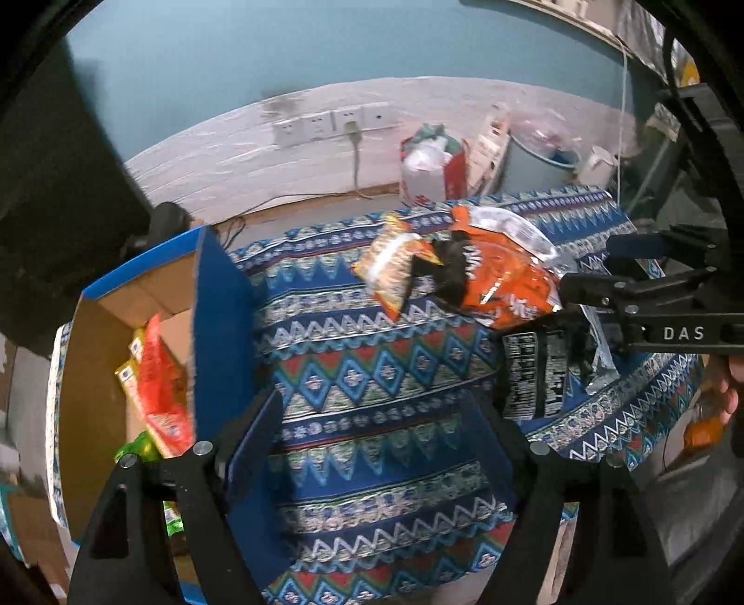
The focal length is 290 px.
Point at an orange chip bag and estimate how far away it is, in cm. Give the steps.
Location: (386, 261)
Edge pixels: (372, 292), (418, 234)
Apparent size = sqrt((418 - 372)^2 + (292 - 234)^2) = 74 px
Real size ≈ 7.4 cm
Depth = focal length * real size / apparent size = 290 * 7.4 / 74 = 29.0 cm
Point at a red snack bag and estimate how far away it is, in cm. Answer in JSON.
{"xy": [161, 387], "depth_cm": 17.5}
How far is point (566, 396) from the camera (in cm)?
24.4
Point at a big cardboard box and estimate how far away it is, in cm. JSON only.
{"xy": [187, 280], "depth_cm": 27.0}
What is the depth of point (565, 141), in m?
0.552
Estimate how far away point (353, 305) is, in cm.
29.9
